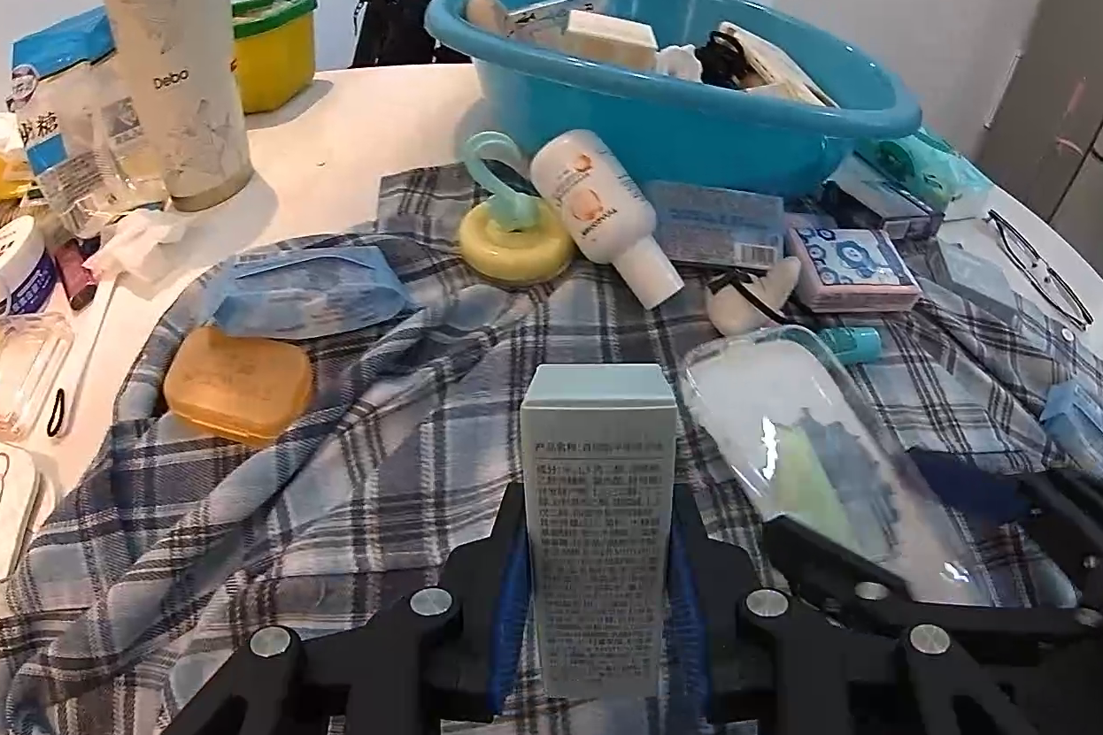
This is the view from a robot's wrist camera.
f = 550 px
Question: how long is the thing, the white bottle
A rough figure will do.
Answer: approx. 9 centimeters

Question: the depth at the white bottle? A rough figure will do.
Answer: approx. 23 centimeters

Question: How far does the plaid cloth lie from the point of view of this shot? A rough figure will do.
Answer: approx. 15 centimeters

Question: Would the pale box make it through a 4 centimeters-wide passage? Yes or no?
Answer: yes

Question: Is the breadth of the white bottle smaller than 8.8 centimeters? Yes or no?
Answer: yes

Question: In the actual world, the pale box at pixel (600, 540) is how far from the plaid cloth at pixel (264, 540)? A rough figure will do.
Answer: approx. 13 centimeters

